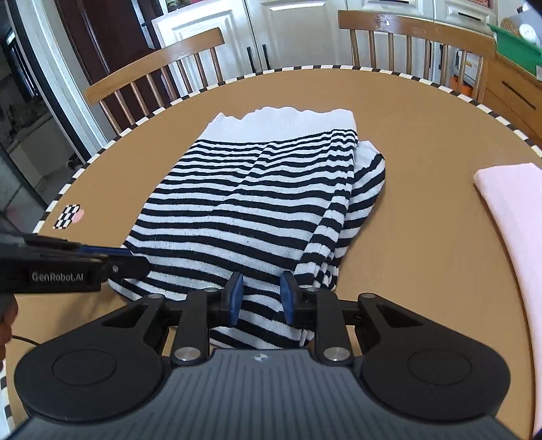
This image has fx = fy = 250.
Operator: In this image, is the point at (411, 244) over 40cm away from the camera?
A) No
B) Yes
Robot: A)
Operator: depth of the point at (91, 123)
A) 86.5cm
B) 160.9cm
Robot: B)
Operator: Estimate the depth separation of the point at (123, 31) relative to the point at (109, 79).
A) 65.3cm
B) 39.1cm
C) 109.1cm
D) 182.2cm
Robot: A)
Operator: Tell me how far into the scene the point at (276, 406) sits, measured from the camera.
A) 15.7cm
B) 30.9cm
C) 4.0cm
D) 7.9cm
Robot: C)
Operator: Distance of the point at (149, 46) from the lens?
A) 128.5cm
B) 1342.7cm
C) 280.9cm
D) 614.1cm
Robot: A)
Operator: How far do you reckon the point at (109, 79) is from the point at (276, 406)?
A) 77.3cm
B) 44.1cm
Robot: A)
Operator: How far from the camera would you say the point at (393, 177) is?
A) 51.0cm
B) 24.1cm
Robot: B)
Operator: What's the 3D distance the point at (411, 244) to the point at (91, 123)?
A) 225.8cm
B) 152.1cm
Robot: A)
